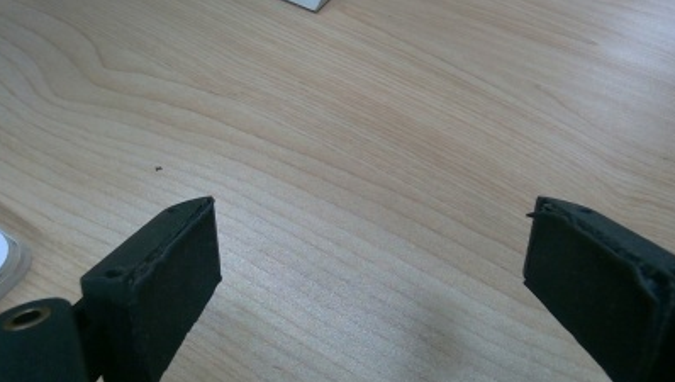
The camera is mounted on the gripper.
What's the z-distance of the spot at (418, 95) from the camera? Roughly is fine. 7 inches, roughly.
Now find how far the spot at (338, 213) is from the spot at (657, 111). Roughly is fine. 7 inches
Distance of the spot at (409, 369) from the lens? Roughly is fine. The camera is 5 inches from the spot at (409, 369).
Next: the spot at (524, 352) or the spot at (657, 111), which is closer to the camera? The spot at (524, 352) is closer to the camera.
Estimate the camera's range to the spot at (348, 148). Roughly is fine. Looks like 6 inches.
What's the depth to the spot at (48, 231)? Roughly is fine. Its depth is about 5 inches.
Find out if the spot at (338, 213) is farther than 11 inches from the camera Nope.
